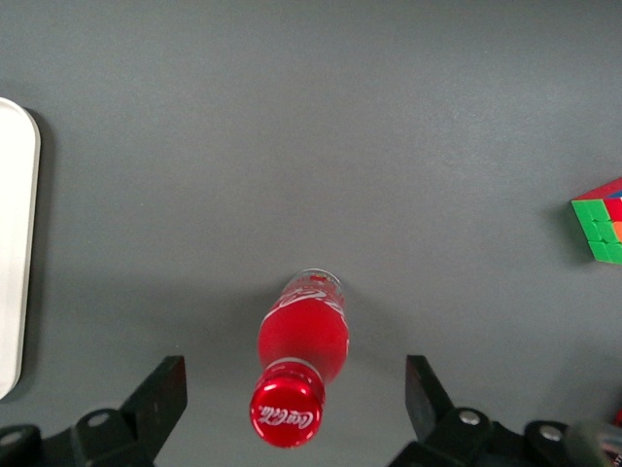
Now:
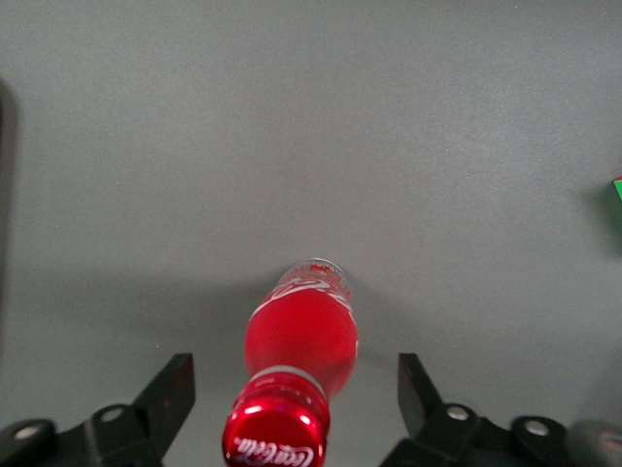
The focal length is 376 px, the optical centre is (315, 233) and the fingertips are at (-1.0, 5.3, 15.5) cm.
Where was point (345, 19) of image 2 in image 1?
[339, 63]
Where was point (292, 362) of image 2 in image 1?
[297, 355]
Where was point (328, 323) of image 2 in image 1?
[325, 325]
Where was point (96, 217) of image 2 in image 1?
[124, 233]
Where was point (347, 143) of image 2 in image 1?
[341, 169]
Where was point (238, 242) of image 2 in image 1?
[247, 255]
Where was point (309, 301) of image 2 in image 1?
[309, 308]
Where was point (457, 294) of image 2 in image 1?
[437, 299]
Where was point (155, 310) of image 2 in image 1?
[175, 315]
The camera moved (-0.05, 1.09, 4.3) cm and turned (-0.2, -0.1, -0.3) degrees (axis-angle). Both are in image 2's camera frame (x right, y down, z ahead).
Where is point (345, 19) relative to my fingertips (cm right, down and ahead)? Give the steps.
Same point in image 1: (339, 63)
Lens distortion: small
With the camera's turn undone = (339, 63) rotated by (0.2, 0.1, 0.3) degrees = (341, 62)
Shift in y = 62 − 19 = 43 px
Pixels from centre = 62 − 233 = -171 px
Depth = (focal length × move down − pixels from centre × move ahead) / shift = (376 × 1.09 − (-171) × 4.3) / 43 = (409.84 − (-735.3)) / 43 = 1145.14 / 43 = 26.6 cm
Right of the camera = (x − centre x) × depth / focal length = (345 − 315) × 26.6 / 376 = 2.1 cm
Down from the camera = (y − centre y) × depth / focal length = (19 − 233) × 26.6 / 376 = -15.1 cm
Offset = (right, down, depth) − fingertips = (2.1, -15.1, 26.6) − (-1.0, 5.3, 15.5) = (3.1, -20.4, 11.1) cm
If I closed now, would that point be between the fingertips? no
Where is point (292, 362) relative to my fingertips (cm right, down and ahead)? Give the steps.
Same point in image 1: (297, 355)
Lens distortion: small
With the camera's turn undone = (297, 355) rotated by (0.2, 0.1, 0.3) degrees = (297, 353)
Shift in y = 353 − 362 = -9 px, too small to triangulate
Depth ≈ 13.9 cm
Right of the camera = (x − centre x) × depth / focal length = (292 − 315) × 13.9 / 376 = -0.9 cm
Down from the camera = (y − centre y) × depth / focal length = (362 − 233) × 13.9 / 376 = 4.8 cm
Offset = (right, down, depth) − fingertips = (-0.9, 4.8, 13.9) − (-1.0, 5.3, 15.5) = (0.1, -0.5, -1.6) cm
If I closed now, would that point be between the fingertips? yes
